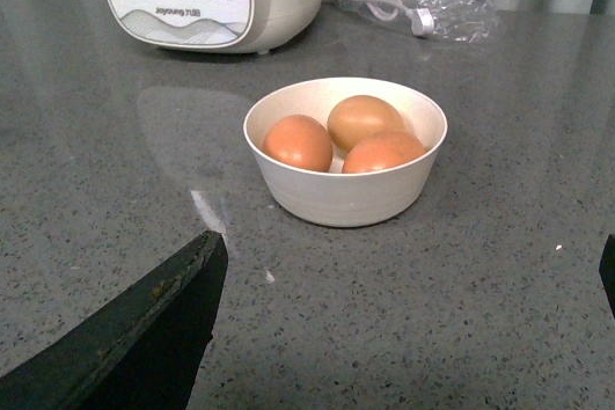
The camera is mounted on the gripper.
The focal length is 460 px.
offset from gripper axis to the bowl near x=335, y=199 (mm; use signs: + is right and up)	(-25, -75)
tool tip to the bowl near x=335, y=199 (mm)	139
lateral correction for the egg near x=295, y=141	left
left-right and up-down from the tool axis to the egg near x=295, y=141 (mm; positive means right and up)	(-50, -62)
